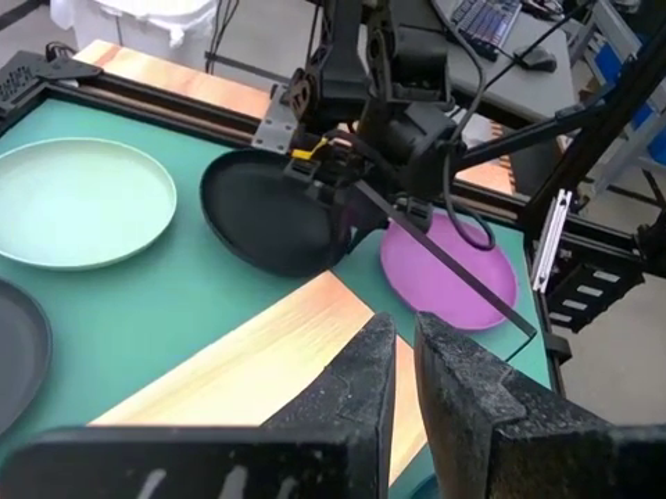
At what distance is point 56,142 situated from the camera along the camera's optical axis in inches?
21.98

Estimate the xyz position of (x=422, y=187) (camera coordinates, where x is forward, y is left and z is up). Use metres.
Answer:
(0.439, -0.089, 0.061)

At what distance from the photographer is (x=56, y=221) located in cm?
51.1

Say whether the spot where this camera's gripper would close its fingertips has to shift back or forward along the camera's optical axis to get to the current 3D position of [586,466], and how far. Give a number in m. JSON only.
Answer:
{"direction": "back", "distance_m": 0.071}

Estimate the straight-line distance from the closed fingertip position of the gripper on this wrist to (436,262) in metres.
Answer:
0.506

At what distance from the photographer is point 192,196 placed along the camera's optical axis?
58.4 centimetres

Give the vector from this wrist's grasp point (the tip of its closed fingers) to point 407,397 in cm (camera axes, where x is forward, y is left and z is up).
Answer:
(31.5, -5.2, -12.1)

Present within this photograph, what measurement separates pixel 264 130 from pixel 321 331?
352mm

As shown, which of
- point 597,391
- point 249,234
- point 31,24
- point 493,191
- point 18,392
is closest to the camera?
point 18,392

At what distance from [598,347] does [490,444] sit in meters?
1.936

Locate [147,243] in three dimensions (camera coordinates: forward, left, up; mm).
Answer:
(498, 197, 7)

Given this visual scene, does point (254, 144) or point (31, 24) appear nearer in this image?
point (254, 144)

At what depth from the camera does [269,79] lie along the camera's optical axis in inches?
87.68

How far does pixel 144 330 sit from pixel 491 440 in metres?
0.450

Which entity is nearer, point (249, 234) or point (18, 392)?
point (18, 392)

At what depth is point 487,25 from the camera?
99.7cm

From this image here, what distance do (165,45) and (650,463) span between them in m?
1.505

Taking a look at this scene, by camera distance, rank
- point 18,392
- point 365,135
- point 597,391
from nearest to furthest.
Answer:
point 18,392 < point 365,135 < point 597,391

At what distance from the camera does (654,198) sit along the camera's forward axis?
95.55 inches

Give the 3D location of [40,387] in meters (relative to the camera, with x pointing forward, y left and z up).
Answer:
(0.402, 0.249, -0.118)

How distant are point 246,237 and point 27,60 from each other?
43.6 cm

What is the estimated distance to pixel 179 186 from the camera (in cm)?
59.1

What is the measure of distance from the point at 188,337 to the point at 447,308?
302mm

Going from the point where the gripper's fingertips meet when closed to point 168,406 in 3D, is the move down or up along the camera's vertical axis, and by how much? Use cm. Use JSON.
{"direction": "down", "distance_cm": 11.0}

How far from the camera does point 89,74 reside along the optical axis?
66.6 centimetres

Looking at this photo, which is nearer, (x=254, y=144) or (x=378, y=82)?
(x=378, y=82)

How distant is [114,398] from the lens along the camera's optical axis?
0.407m
